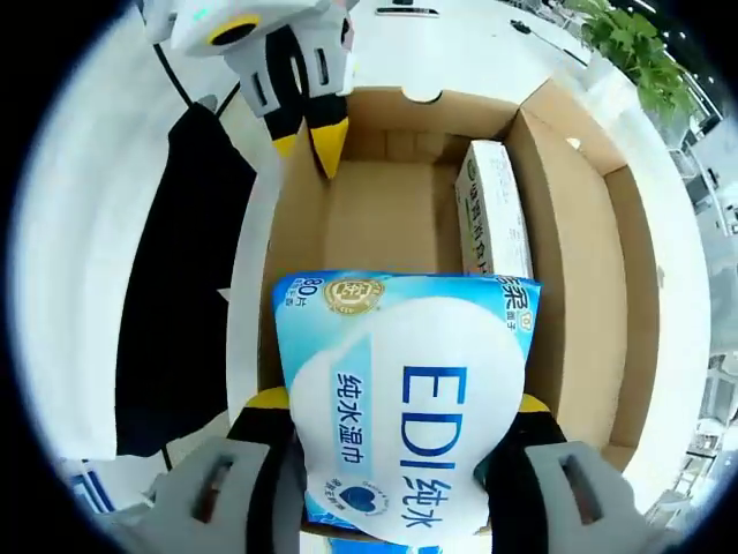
Please estimate how far the point at x=316, y=377 lies from the point at x=471, y=399.
A: 3.8 in
B: 0.4 in
C: 1.8 in
D: 0.9 in
C: 1.8 in
Is the point at x=423, y=447 nearer the camera than the point at x=506, y=149, or is it the reverse?
A: the point at x=506, y=149
B: the point at x=423, y=447
B: the point at x=423, y=447
Relative to the point at x=471, y=399, how far back does the point at x=391, y=189 sit?
A: 25.1 in
B: 52.4 in
C: 12.1 in
D: 5.8 in
D: 5.8 in
I want to know how far the point at x=316, y=377 is from the camera.
A: 1.4 in
B: 2.7 in
B: 2.7 in
So how far away from us is the point at x=571, y=263 in this picture?
A: 0.7 in
B: 4.1 in
C: 2.3 in
D: 1.3 in
B: 4.1 in
depth from camera for the point at x=547, y=304
A: 4.6 in
B: 18.4 in
C: 9.2 in
A: 4.6 in
